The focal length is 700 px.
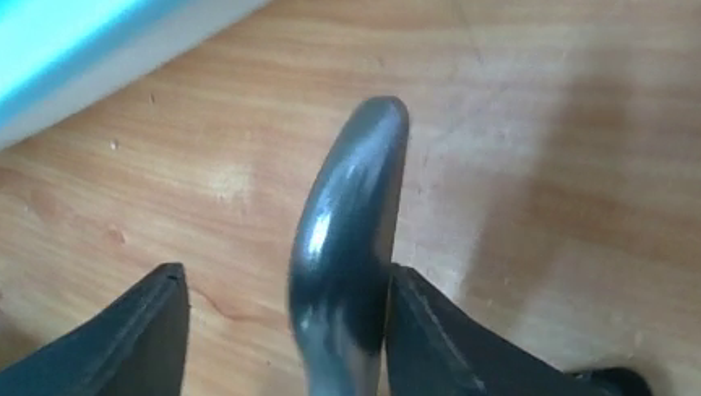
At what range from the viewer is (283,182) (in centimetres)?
21.5

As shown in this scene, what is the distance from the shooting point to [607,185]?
0.163 m

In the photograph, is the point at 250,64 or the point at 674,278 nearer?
the point at 674,278

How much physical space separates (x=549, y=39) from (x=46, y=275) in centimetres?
23.4

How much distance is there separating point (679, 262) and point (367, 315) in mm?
72

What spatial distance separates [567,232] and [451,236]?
2.9 cm

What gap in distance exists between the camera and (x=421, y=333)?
10.6 centimetres

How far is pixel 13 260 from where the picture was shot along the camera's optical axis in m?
0.310

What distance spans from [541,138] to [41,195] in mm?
215

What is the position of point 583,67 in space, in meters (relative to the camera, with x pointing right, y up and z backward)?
(0.052, 0.029, -0.161)

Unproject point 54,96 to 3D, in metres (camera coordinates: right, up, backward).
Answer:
(-0.062, 0.021, -0.141)

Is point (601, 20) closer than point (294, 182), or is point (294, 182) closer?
point (601, 20)

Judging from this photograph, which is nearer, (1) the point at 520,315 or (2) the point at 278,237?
(1) the point at 520,315

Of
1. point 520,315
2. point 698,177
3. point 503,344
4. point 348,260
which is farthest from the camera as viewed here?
point 520,315

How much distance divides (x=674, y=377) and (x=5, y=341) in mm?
295

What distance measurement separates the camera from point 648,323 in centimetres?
16.2

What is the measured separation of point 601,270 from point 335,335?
70 mm

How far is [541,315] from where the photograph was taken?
0.176m

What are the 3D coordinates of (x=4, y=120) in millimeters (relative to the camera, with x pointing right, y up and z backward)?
(-74, 16, -142)

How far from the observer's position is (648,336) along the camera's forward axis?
0.163m

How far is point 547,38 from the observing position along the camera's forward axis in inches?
6.49

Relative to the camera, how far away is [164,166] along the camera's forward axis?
0.798ft

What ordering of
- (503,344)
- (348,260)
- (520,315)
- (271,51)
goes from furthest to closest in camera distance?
(271,51)
(520,315)
(348,260)
(503,344)
